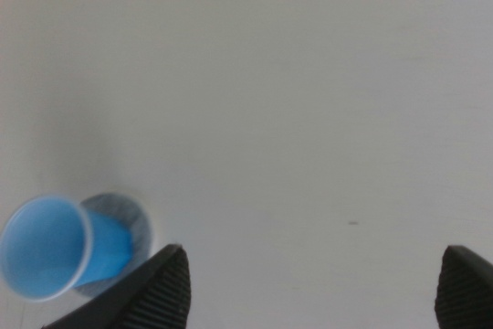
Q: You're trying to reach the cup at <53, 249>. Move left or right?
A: Left
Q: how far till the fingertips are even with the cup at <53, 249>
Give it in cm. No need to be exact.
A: 17 cm
